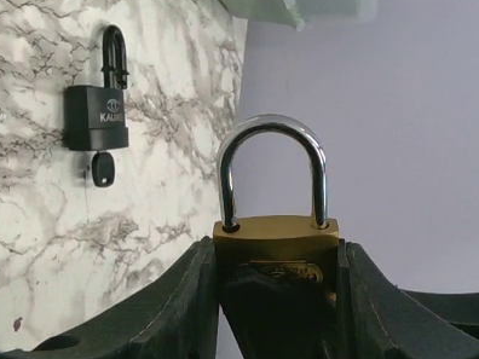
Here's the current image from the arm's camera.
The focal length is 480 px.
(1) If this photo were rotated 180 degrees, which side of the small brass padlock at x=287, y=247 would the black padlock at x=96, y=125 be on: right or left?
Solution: right
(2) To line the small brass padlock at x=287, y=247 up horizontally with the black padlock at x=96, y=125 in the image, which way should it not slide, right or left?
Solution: right
